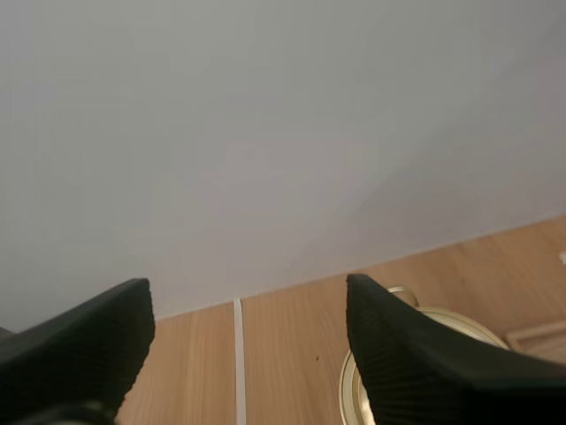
Is the distance from the camera to the surface at (299, 55) smaller than the distance from the camera to the surface at (281, 382)?
(A) Yes (B) No
(A)
Is the distance from the camera to the surface at (318, 393) smaller than the distance from the camera to the surface at (371, 117)?
(A) Yes (B) No
(B)
Is the distance from the camera to the surface at (408, 22) smaller than the distance from the camera to the surface at (417, 181)?
(A) Yes (B) No
(A)
Tell me if the surface at (508, 95) is beyond 23 centimeters from the camera.
(A) No (B) Yes
(B)
